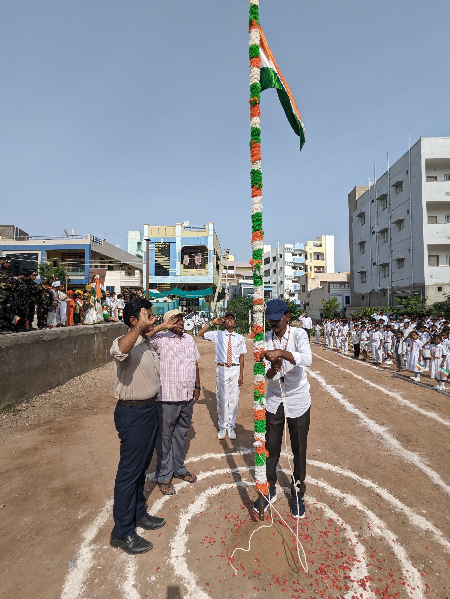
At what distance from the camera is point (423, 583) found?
2.42 metres

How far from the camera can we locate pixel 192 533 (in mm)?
2957

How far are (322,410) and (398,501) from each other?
3.21 metres

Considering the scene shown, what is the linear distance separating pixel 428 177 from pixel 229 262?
43.3 m

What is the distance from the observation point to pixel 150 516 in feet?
10.1

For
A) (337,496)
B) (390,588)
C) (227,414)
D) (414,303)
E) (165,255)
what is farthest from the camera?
(165,255)

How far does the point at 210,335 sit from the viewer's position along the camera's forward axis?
17.8 ft

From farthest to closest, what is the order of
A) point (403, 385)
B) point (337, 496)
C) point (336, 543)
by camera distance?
point (403, 385), point (337, 496), point (336, 543)

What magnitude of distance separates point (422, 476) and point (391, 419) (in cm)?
231

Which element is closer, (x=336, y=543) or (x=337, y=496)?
(x=336, y=543)

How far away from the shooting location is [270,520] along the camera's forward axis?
296cm

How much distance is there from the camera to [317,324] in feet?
86.1

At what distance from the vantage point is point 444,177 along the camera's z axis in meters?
27.9

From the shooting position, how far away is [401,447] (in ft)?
16.0

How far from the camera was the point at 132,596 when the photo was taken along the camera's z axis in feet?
7.57

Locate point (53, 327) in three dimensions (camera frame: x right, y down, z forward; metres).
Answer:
(-5.40, 0.89, 10.02)

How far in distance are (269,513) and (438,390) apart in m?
7.50

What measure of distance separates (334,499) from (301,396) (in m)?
1.35

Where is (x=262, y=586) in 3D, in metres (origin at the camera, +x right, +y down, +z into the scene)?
(0.29, 2.17, 2.40)

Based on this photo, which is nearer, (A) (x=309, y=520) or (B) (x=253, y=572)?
(B) (x=253, y=572)

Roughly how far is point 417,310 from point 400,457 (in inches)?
843

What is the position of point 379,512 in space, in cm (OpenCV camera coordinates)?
(159, 220, 327)

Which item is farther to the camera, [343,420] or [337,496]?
[343,420]
